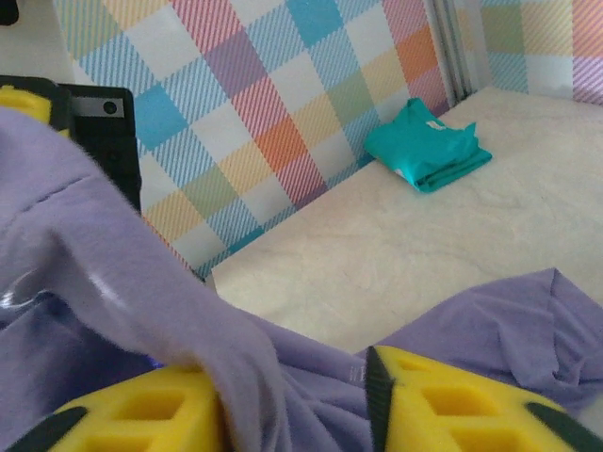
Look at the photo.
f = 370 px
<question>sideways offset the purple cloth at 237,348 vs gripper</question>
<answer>1.3cm left</answer>
